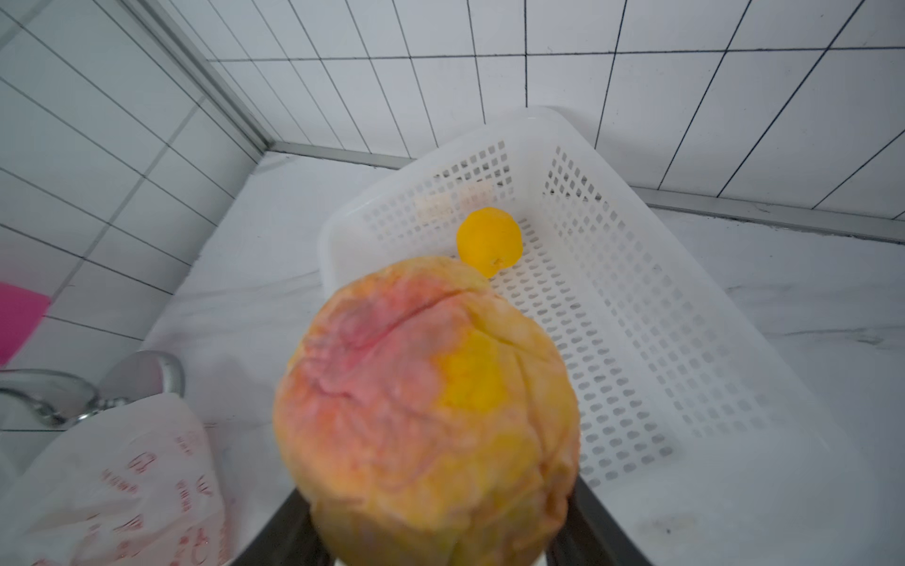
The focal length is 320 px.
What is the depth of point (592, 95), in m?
0.309
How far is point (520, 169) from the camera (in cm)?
35.2
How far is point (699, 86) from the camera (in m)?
0.266
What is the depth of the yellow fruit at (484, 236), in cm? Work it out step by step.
True span ≈ 7.1 cm
Edges: (463, 222), (518, 259)
Span in the image = √((518 - 463)² + (259 - 222)²) = 66 px
Distance = focal length · true span / span in the image = 320 · 7.1 / 66 = 34.4 cm
